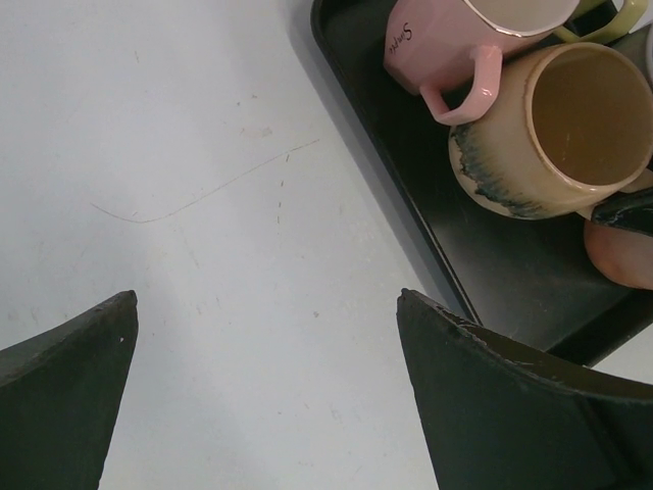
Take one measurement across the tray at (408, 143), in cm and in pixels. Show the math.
Actual span ≈ 31.8 cm
Edge pixels: (319, 45), (617, 347)
Span in the image = √((617 − 319)² + (347 − 45)²) = 424 px
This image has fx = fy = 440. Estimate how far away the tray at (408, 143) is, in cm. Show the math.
Depth = focal length × actual span / span in the image = 440 × 31.8 / 424 = 33.0 cm
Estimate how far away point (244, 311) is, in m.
0.306
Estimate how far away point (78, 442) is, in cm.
10.2
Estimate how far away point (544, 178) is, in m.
0.236
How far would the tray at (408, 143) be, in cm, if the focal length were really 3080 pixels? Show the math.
Depth = focal length × actual span / span in the image = 3080 × 31.8 / 424 = 231.0 cm
